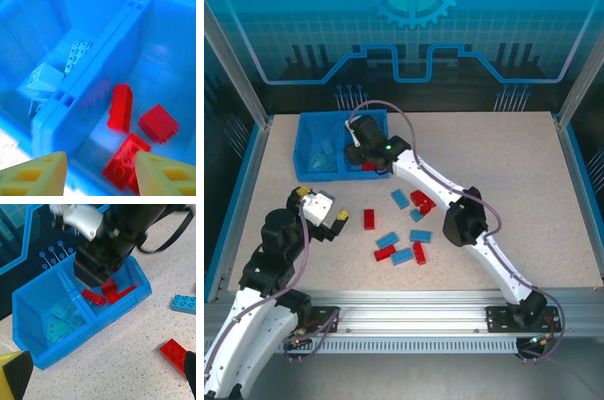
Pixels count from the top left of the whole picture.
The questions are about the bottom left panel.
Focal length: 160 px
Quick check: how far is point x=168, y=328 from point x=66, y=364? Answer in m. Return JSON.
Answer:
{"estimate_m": 0.242}
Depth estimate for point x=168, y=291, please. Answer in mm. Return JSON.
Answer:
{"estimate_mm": 384}
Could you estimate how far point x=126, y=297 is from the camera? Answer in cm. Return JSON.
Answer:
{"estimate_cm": 35.1}
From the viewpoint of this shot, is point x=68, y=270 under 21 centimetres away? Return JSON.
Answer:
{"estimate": false}
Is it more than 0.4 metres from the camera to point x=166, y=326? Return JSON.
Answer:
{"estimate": false}
